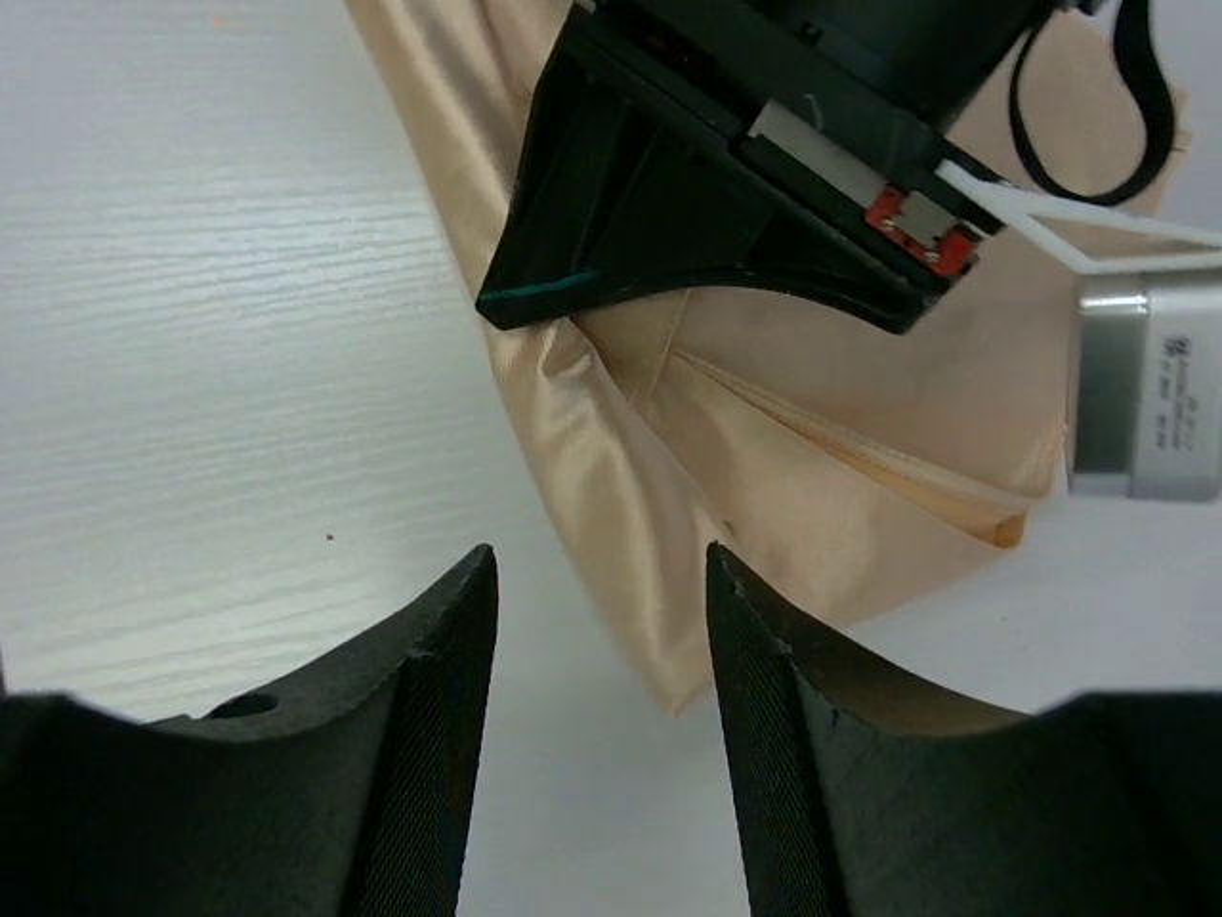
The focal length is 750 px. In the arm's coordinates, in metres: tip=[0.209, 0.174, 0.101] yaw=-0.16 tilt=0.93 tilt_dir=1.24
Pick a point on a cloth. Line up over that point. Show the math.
Cloth: at (867, 463)
Where the gripper would land: (538, 540)
Gap right in the picture ≈ 0.116 m
Gap up in the picture ≈ 0.024 m
Picture right, in the arm's axes = (cos(yaw), sin(yaw)) = (cos(-0.16), sin(-0.16)) = (0.987, -0.159)
Picture up, in the arm's axes = (-sin(yaw), cos(yaw)) = (0.159, 0.987)
Move = gap right × picture right + gap up × picture up = 0.116 × (0.987, -0.159) + 0.024 × (0.159, 0.987) = (0.118, 0.005) m
New position = tip + move = (0.209, 0.174) + (0.118, 0.005) = (0.327, 0.179) m
Length of the move = √(0.118² + 0.005²) = 0.118 m
Lined up before the move (within 0.02 m)? 0.118 ≥ 0.02, so no
